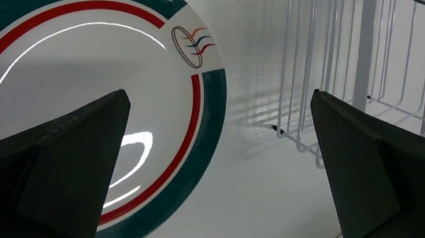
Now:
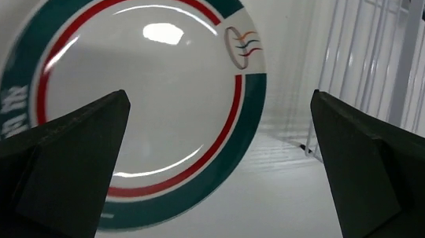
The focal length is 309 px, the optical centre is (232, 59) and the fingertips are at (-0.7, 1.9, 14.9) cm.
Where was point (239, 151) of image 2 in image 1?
[208, 151]
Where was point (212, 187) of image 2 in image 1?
[183, 193]
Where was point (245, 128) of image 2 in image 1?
[210, 127]
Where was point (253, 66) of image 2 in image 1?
[208, 63]
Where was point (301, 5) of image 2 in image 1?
out of view
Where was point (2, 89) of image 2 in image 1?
out of view
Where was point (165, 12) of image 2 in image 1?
[99, 24]
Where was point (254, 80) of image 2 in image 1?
[212, 77]
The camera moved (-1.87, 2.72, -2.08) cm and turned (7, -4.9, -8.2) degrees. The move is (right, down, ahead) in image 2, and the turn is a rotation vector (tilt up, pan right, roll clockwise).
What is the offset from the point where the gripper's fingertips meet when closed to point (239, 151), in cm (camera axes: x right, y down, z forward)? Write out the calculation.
In image 1: (208, 151)
Lens distortion: small
Without the rotation = (208, 151) rotated by (-7, 4.9, 8.2) degrees = (218, 190)
Disparity in y = 190 - 151 = 39 px
Pixels from centre = 190 - 59 = 131 px
Depth = (focal length × move down - pixels from centre × move ahead) / disparity = (309 × 2.72 - 131 × (-2.08)) / 39 = (840.48 - (-272.48)) / 39 = 1112.96 / 39 = 28.5 cm
Right of the camera = (x - centre x) × depth / focal length = (239 - 232) × 28.5 / 309 = 0.6 cm
Down from the camera = (y - centre y) × depth / focal length = (151 - 59) × 28.5 / 309 = 8.5 cm
From the fingertips = (right, down, depth) - fingertips = (0.6, 8.5, 28.5) - (-0.7, 1.9, 14.9) = (1.3, 6.6, 13.6) cm
Would closing now pinch that exact spot? no
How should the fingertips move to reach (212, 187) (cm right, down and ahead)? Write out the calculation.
In image 1: (183, 193)
Lens distortion: small
Without the rotation = (183, 193) rotated by (-7, 4.9, 8.2) degrees = (185, 231)
Disparity in y = 231 - 187 = 44 px
Pixels from centre = 231 - 59 = 172 px
Depth = (focal length × move down - pixels from centre × move ahead) / disparity = (309 × 2.72 - 172 × (-2.08)) / 44 = (840.48 - (-357.76)) / 44 = 1198.24 / 44 = 27.2 cm
Right of the camera = (x - centre x) × depth / focal length = (212 - 232) × 27.2 / 309 = -1.8 cm
Down from the camera = (y - centre y) × depth / focal length = (187 - 59) × 27.2 / 309 = 11.3 cm
From the fingertips = (right, down, depth) - fingertips = (-1.8, 11.3, 27.2) - (-0.7, 1.9, 14.9) = (-1.1, 9.4, 12.3) cm
Would closing now pinch that exact spot? no
